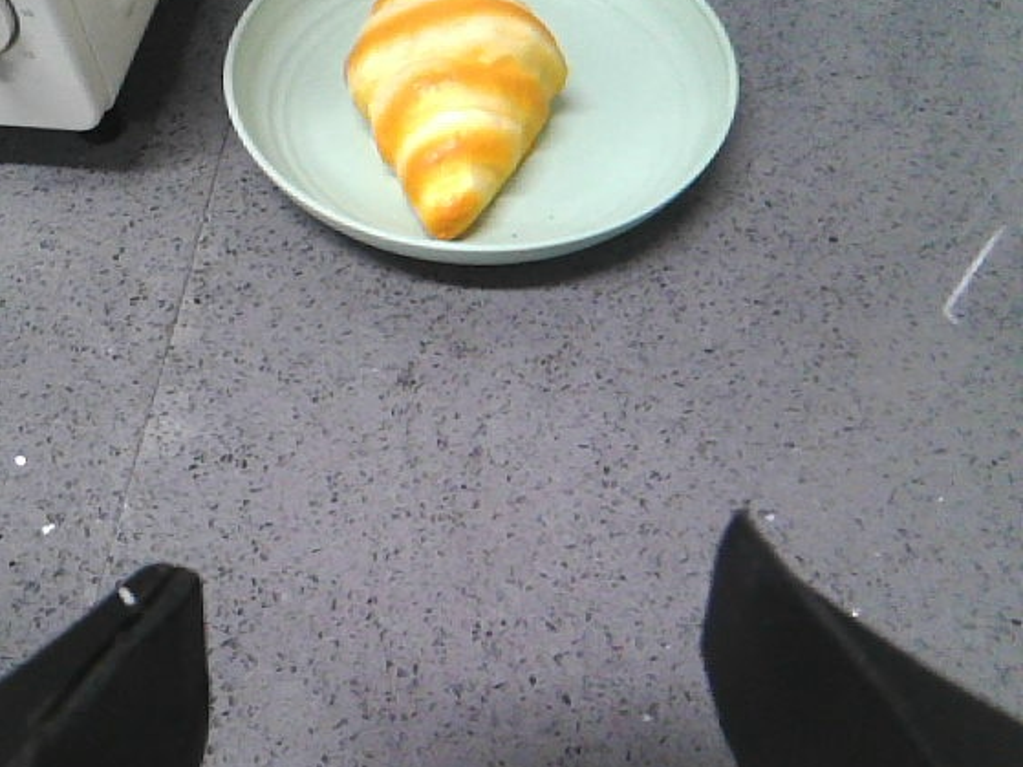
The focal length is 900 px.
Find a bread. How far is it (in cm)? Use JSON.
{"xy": [456, 72], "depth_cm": 32.1}
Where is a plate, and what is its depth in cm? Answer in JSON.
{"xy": [643, 114], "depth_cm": 36.3}
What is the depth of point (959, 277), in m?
0.33
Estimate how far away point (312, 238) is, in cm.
33.9
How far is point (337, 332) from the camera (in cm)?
31.5
